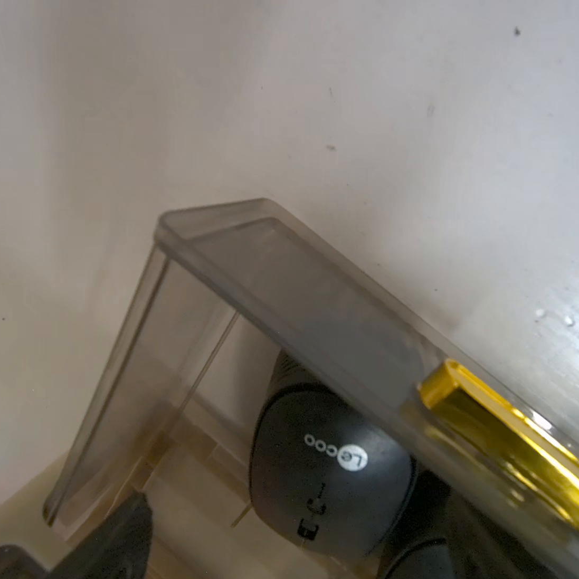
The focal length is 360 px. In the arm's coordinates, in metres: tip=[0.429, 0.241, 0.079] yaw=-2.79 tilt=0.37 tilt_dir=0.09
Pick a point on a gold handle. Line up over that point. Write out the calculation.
Gold handle: pixel (458, 390)
Going straight down, the gripper lands at: (324, 444)
Error right in the image ≈ 0.035 m
Error up in the image ≈ 0.035 m
Image right, in the arm's axes = (cos(yaw), sin(yaw)) = (cos(-2.79), sin(-2.79)) = (-0.939, -0.344)
Image up, in the arm's axes = (-sin(yaw), cos(yaw)) = (0.344, -0.939)
Move = error right · image right + error up · image up = 0.035 · (-0.939, -0.344) + 0.035 · (0.344, -0.939) = (-0.021, -0.045) m
New position = tip + move = (0.429, 0.241) + (-0.021, -0.045) = (0.408, 0.196) m
Distance to move = √((-0.021)² + (-0.045)²) = 0.050 m
Lined up before moving (within 0.02 m)? 0.050 ≥ 0.02, so no
